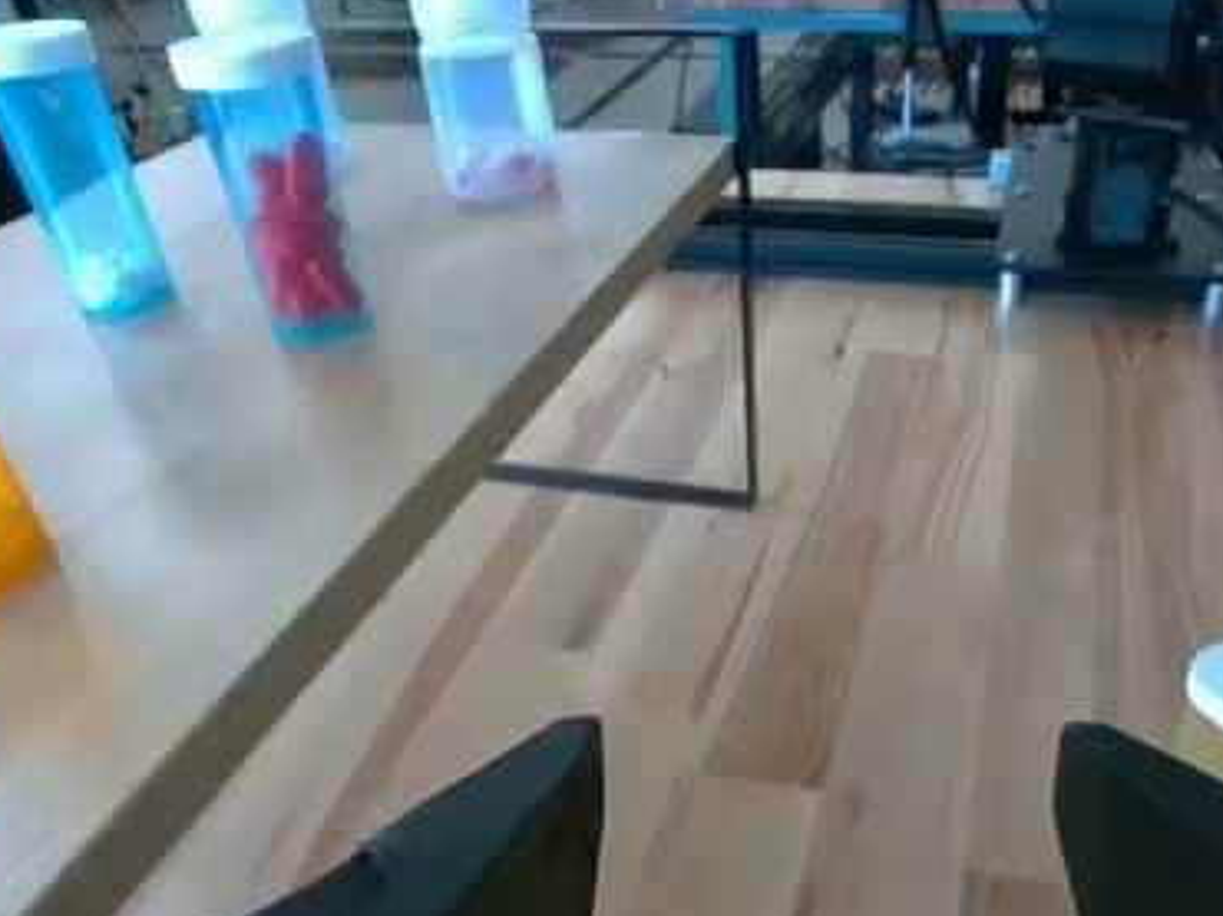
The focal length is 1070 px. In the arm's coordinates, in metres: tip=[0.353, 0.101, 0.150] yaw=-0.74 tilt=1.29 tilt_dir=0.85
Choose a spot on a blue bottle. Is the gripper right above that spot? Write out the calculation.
Blue bottle: pixel (31, 64)
Where the gripper would land: below the picture
Offset right in the picture ≈ -0.167 m
Offset up in the picture ≈ 0.175 m
Picture right, in the arm's axes = (cos(yaw), sin(yaw)) = (cos(-0.74), sin(-0.74)) = (0.738, -0.674)
Picture up, in the arm's axes = (-sin(yaw), cos(yaw)) = (0.674, 0.738)
Move = offset right * picture right + offset up * picture up = -0.167 * (0.738, -0.674) + 0.175 * (0.674, 0.738) = (-0.005, 0.242) m
Target = tip + move = (0.353, 0.101) + (-0.005, 0.242) = (0.348, 0.343) m
Length of the move = sqrt((-0.005)^2 + 0.242^2) = 0.242 m
Lined up (within 0.02 m)? 0.242 >= 0.02, so no
